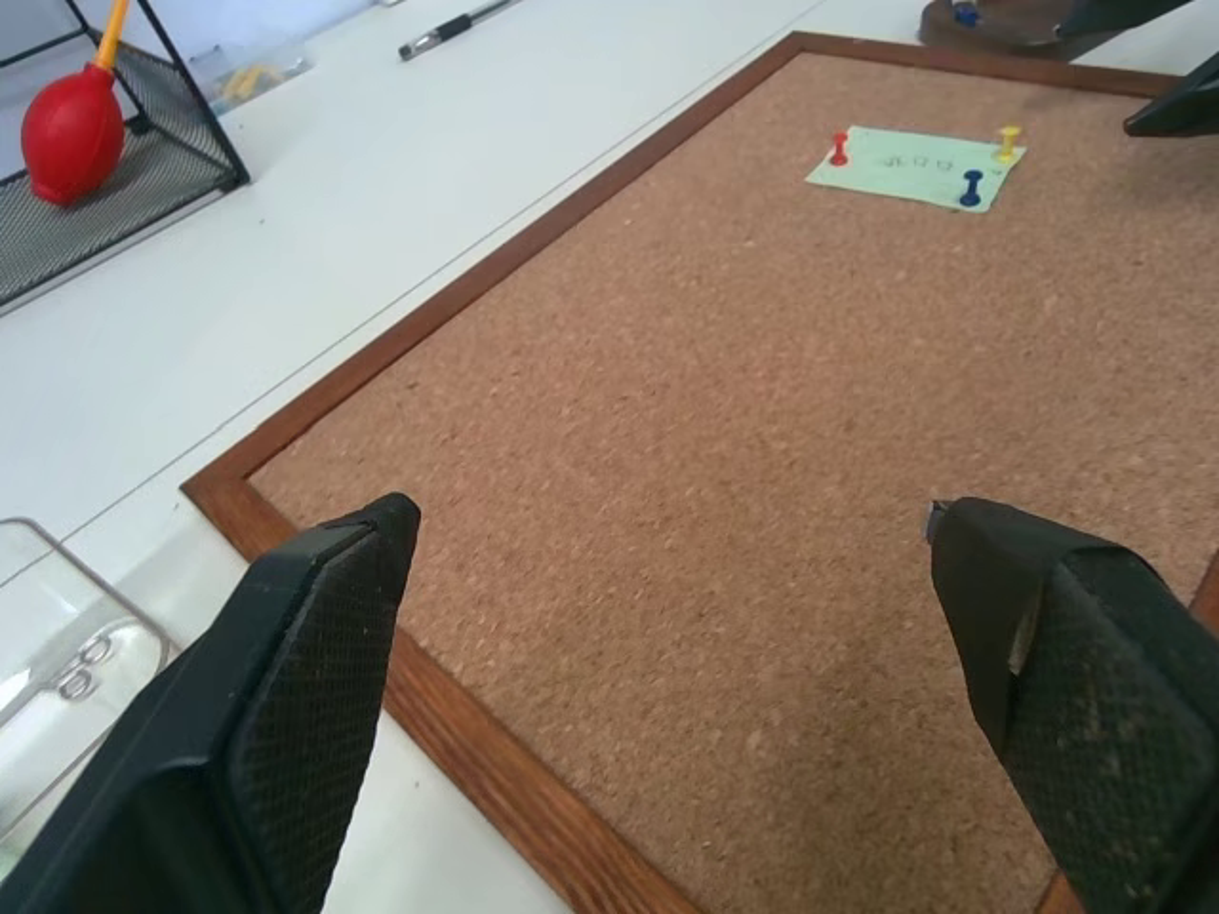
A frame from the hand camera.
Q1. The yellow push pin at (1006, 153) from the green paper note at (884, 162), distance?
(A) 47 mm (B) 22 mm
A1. A

